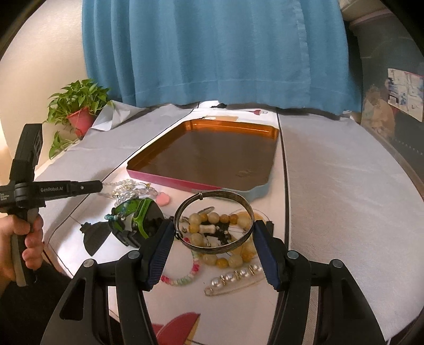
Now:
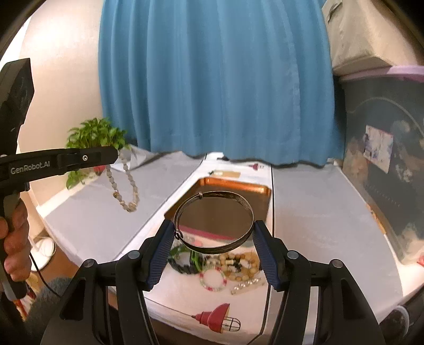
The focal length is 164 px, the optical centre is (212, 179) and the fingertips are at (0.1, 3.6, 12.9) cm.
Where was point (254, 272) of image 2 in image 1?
[252, 252]
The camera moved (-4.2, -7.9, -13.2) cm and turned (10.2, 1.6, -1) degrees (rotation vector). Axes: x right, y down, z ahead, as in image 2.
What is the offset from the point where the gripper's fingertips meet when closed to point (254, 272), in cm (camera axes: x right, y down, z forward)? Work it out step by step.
Match in image 1: (252, 252)
Lens distortion: too large to triangulate
Depth ≈ 26.1 cm
Right of the camera ≈ 7.8 cm
Down from the camera ≈ 17.3 cm
From the fingertips = (right, down, depth) - fingertips = (7.8, 17.3, 26.1) - (0.1, 3.6, 12.9) = (7.7, 13.7, 13.2) cm
Between the fingers? no
